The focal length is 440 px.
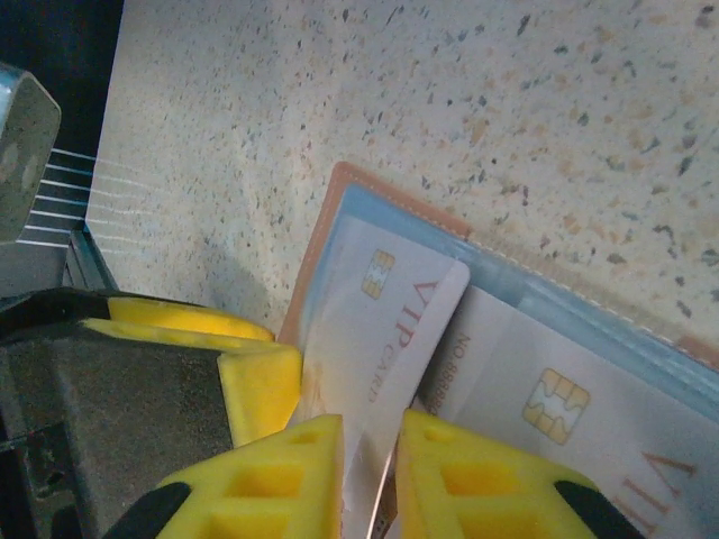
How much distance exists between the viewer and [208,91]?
237 mm

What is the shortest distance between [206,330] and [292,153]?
0.240 feet

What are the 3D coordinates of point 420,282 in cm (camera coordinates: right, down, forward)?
(1.4, 0.2, 10.1)

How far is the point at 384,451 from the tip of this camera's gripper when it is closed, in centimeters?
0.9

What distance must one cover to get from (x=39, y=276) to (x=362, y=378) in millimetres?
566

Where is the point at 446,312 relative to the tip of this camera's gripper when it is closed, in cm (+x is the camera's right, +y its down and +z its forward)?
(1.7, -2.6, 0.1)

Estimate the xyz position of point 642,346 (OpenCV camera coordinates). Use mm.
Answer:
(47, 12, 73)

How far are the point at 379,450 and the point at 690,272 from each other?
71mm

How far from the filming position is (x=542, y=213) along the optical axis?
0.091 metres

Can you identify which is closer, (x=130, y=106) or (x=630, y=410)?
(x=630, y=410)

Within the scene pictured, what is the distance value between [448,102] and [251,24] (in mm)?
139

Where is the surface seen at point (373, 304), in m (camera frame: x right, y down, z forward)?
(0.003, 0.008, 0.111)

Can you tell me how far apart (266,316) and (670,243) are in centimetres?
13.3

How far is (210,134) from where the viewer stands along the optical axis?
22.9 cm

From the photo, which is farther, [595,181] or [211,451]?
[211,451]

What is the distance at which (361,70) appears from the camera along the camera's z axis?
14.0 cm

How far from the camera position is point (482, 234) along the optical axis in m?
0.102

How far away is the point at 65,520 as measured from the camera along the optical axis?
102 mm

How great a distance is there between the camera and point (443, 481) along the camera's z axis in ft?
0.211

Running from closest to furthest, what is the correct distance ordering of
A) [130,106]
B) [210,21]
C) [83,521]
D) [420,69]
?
[83,521] < [420,69] < [210,21] < [130,106]

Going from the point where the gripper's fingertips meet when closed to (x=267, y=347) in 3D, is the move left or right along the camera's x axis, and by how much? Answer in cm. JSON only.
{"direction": "left", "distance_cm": 2.8}

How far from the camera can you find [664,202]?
7.5 centimetres

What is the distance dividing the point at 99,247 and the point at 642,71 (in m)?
0.437

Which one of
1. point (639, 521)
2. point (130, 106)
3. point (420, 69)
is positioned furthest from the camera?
point (130, 106)

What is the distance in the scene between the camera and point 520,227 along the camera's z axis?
3.73 inches

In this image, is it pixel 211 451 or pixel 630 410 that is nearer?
pixel 630 410

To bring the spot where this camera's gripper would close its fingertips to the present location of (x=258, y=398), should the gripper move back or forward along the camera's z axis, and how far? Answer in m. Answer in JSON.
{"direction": "forward", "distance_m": 0.023}
